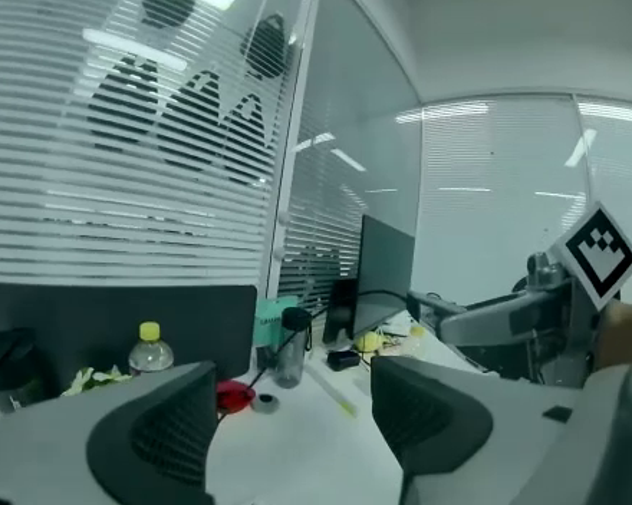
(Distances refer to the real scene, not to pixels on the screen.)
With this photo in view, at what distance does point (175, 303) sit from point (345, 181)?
0.690 m

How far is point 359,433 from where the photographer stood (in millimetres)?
355

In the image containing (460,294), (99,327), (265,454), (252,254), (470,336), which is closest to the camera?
(470,336)

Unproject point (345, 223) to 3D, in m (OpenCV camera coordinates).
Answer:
(0.114, -0.113, 0.831)

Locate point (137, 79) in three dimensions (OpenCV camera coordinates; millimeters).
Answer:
(-339, -349, 274)

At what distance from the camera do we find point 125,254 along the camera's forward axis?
1.018ft

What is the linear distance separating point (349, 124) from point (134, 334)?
3.053 ft

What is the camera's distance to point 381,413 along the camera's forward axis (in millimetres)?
82

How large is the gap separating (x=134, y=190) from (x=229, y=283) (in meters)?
0.285

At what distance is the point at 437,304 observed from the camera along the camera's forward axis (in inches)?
7.66

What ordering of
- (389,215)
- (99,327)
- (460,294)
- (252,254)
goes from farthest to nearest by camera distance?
(460,294), (389,215), (252,254), (99,327)

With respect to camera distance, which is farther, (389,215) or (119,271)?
(389,215)

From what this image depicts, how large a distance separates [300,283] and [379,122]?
0.873m

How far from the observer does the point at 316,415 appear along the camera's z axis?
0.397m

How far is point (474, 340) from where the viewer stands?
0.510 ft

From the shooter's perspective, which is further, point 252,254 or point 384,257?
point 384,257

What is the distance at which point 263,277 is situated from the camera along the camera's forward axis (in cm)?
53.9

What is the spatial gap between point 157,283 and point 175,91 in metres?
0.411

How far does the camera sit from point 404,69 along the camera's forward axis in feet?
3.854

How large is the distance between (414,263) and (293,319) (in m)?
1.285

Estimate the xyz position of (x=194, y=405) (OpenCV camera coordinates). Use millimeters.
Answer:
(-42, 55, 60)

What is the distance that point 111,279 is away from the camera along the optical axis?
0.946 feet

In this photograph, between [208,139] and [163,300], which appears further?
[208,139]
